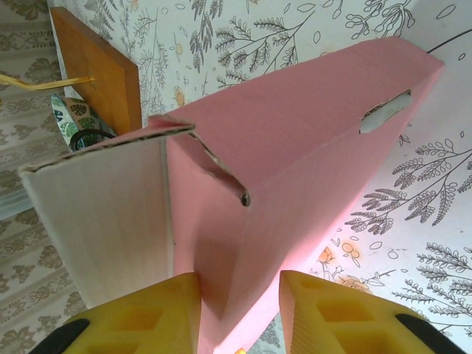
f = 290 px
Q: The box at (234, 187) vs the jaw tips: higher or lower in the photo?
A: Higher
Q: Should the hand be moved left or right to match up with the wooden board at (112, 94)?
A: Left
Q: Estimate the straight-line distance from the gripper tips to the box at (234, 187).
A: 4.9 cm
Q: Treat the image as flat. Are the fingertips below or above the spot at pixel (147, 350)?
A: Above
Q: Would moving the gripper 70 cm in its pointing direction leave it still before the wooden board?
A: No
